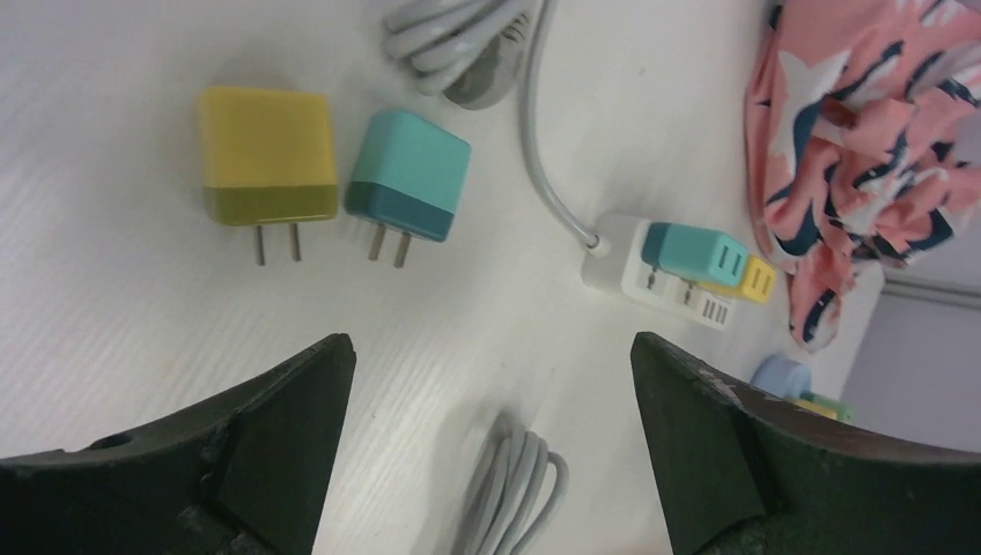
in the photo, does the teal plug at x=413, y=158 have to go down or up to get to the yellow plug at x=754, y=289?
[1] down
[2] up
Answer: [1]
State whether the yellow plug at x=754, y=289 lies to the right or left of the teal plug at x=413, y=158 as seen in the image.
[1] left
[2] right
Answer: [2]
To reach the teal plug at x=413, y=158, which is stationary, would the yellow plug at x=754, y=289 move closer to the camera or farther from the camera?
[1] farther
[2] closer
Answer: [2]
